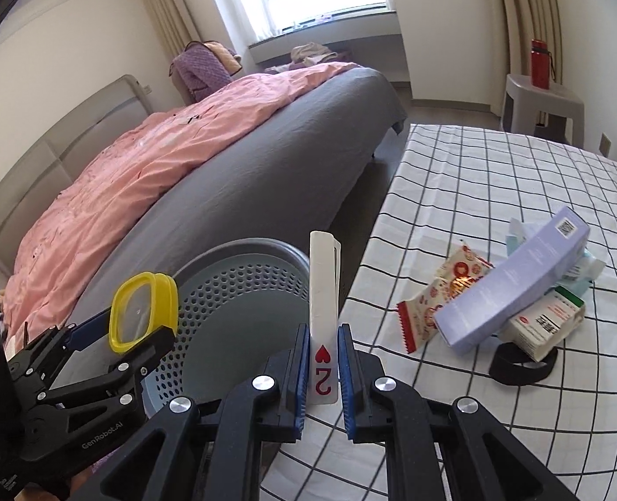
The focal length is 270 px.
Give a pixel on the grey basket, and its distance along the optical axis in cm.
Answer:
(236, 287), 39.2 cm

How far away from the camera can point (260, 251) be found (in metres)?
0.34

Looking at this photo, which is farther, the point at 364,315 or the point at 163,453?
the point at 364,315

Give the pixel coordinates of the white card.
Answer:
(324, 304)

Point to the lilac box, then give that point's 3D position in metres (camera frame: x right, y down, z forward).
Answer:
(512, 282), at (0.144, 0.021, 0.150)

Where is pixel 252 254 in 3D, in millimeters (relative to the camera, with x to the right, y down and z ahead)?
(-74, 5, 349)

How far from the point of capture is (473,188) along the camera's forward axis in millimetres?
317

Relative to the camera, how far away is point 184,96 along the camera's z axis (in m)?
1.60

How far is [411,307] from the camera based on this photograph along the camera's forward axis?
0.20m

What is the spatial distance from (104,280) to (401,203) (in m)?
0.50

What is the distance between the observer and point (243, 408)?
0.06 m

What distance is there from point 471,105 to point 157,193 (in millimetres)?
1914

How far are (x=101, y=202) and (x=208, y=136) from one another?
0.33 metres

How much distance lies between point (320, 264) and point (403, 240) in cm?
18.4

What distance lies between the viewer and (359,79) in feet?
2.69

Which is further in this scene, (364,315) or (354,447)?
(364,315)

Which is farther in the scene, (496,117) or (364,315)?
(496,117)

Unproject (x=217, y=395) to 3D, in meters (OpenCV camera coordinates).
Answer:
(-0.154, 0.236, 0.380)

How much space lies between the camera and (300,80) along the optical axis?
76.2cm

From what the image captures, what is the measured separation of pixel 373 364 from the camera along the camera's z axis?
0.09m
